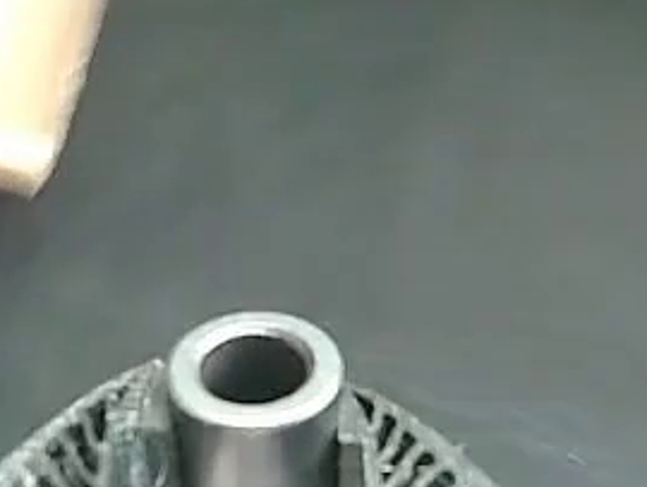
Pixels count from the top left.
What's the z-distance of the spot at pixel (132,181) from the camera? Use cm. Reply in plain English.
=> The spot at pixel (132,181) has a depth from the camera of 32.4 cm.
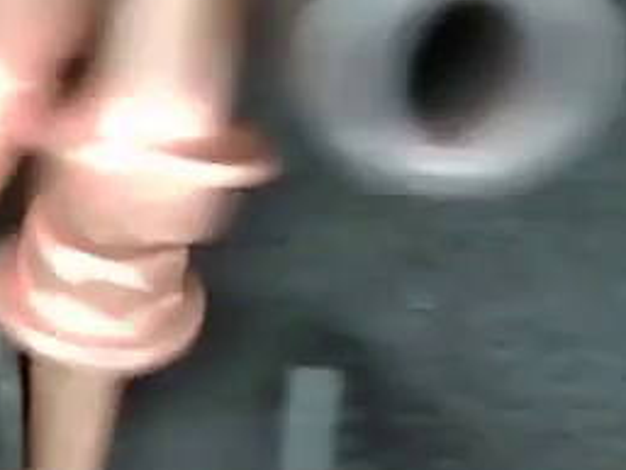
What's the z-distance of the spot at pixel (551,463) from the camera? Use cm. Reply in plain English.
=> The spot at pixel (551,463) has a depth from the camera of 12.8 cm.
